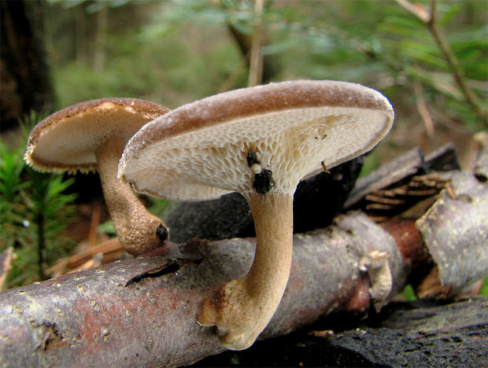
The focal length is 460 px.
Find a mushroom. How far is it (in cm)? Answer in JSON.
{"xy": [256, 170], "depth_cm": 5.8}
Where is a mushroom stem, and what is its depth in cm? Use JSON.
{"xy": [260, 280], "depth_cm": 6.0}
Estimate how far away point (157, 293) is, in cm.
5.9
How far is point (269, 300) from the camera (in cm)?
6.0
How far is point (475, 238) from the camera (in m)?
0.083
